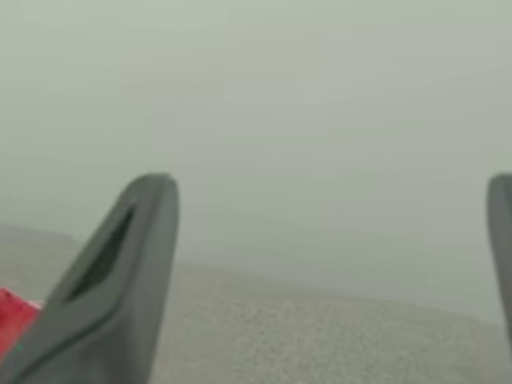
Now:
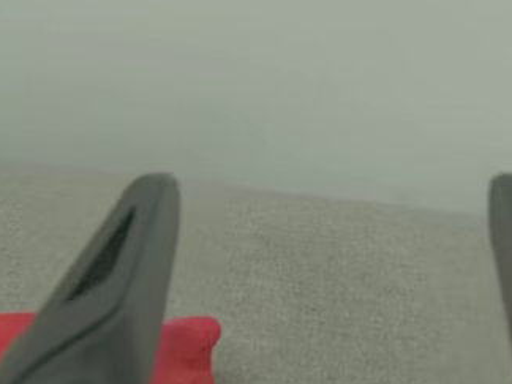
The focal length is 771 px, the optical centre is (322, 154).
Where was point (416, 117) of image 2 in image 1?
out of view
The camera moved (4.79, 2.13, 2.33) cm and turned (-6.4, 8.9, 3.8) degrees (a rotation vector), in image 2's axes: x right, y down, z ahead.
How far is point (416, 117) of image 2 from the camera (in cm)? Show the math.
In image 1: out of view, so can't triangulate
Estimated depth ≈ 62.0 cm
